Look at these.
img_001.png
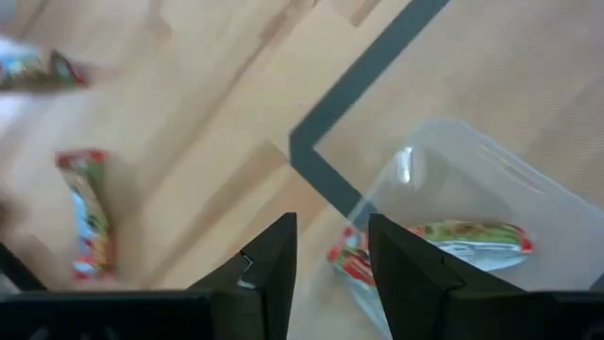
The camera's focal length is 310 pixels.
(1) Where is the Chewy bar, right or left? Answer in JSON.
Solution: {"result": "left"}
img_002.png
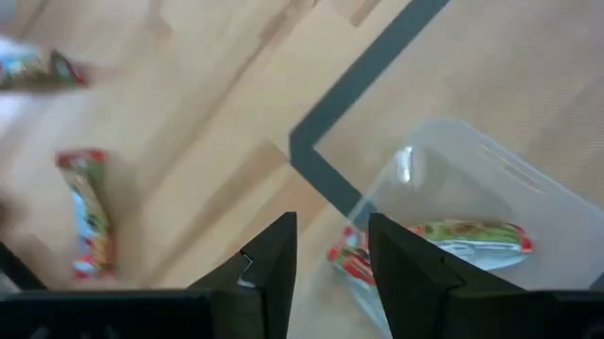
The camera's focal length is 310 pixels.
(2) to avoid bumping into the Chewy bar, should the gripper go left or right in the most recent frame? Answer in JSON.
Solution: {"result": "right"}
